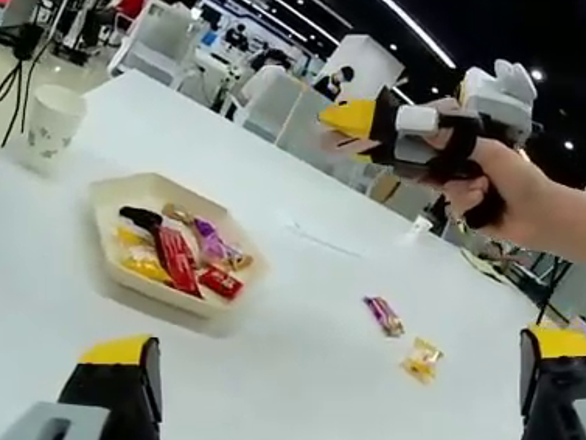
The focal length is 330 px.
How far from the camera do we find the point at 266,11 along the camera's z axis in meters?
5.166

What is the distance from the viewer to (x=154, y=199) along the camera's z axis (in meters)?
0.397

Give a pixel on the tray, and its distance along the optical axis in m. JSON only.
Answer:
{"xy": [174, 258], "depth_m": 0.303}

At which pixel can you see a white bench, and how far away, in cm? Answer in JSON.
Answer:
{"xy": [296, 394], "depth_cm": 27.4}

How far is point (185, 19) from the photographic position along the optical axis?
5.549ft

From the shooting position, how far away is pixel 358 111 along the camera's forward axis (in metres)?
0.252

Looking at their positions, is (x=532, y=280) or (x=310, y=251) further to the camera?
(x=532, y=280)

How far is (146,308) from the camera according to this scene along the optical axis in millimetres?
264

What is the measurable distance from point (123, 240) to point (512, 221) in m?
0.349

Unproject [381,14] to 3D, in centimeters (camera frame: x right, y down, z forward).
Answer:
(140.9, -341.5, 455.7)

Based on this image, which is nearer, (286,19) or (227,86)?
(227,86)

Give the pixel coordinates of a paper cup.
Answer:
(50, 125)

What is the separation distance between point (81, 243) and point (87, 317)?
87 millimetres

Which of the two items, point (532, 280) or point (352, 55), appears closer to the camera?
point (532, 280)

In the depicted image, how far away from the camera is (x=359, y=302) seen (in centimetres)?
51.1

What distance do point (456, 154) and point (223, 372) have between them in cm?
26.3

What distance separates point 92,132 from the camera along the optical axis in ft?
1.445

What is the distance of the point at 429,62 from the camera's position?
4.809 metres

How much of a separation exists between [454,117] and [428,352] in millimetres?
352

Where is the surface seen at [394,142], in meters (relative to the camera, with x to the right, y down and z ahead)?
(0.081, -0.062, 0.250)
